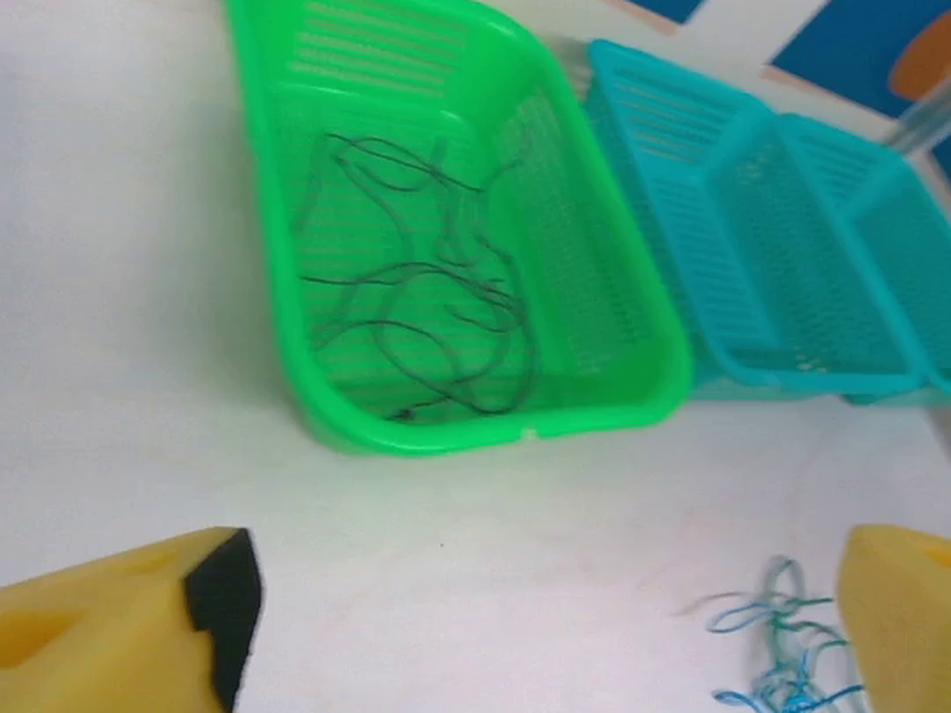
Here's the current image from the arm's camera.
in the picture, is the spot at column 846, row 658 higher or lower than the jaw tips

lower

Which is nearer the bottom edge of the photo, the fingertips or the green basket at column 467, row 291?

the fingertips

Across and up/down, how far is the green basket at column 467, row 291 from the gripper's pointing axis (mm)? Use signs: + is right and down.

[-55, 142]

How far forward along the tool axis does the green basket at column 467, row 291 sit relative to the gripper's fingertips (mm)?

396

